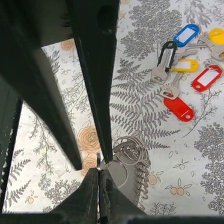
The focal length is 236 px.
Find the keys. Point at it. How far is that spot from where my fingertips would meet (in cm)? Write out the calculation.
Where the fingertips would meet: at (99, 174), depth ≈ 14.9 cm
Keys: at (188, 65), depth ≈ 34.1 cm
Ahead = object depth - fingertip depth = 34.1 - 14.9 = 19.2 cm
Right of the fingertips ≈ 12.9 cm
Down from the fingertips ≈ -13.6 cm
Straight-line distance = √(ahead² + right² + down²) = √(19.2² + 12.9² + (-13.6)²) = 26.8 cm
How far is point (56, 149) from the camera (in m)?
0.330
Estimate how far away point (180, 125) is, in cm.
31.6
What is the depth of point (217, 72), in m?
0.329
